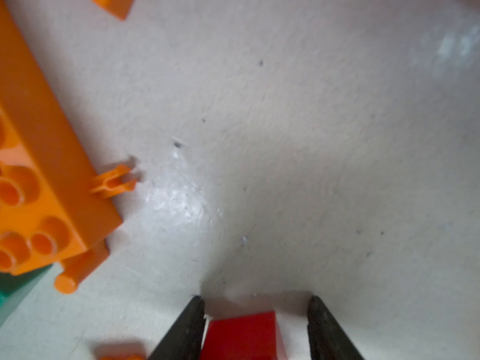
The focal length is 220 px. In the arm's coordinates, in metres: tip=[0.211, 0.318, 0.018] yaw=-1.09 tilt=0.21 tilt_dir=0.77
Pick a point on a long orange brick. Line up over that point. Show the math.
Long orange brick: pixel (26, 160)
Where the gripper would land: (253, 315)
Gap right in the picture ≈ -0.069 m
Gap up in the picture ≈ 0.064 m
Picture right, in the arm's axes = (cos(yaw), sin(yaw)) = (cos(-1.09), sin(-1.09)) = (0.462, -0.887)
Picture up, in the arm's axes = (-sin(yaw), cos(yaw)) = (0.887, 0.462)
Move = gap right × picture right + gap up × picture up = -0.069 × (0.462, -0.887) + 0.064 × (0.887, 0.462) = (0.025, 0.091) m
Target = tip + move = (0.211, 0.318) + (0.025, 0.091) = (0.236, 0.409) m
Distance to move = √(0.025² + 0.091²) = 0.094 m
Lined up to begin with (within 0.02 m)? 0.094 ≥ 0.02, so no
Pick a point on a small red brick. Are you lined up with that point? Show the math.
Small red brick: pixel (240, 345)
Where the gripper would land: (253, 315)
Gap right in the picture ≈ -0.005 m
Gap up in the picture ≈ -0.005 m
Picture right, in the arm's axes = (cos(yaw), sin(yaw)) = (cos(-1.09), sin(-1.09)) = (0.462, -0.887)
Picture up, in the arm's axes = (-sin(yaw), cos(yaw)) = (0.887, 0.462)
Move = gap right × picture right + gap up × picture up = -0.005 × (0.462, -0.887) + (-0.005) × (0.887, 0.462) = (-0.007, 0.002) m
Target = tip + move = (0.211, 0.318) + (-0.007, 0.002) = (0.204, 0.320) m
Distance to move = √((-0.007)² + 0.002²) = 0.007 m
Lined up (within 0.02 m)? 0.007 < 0.02, so yes
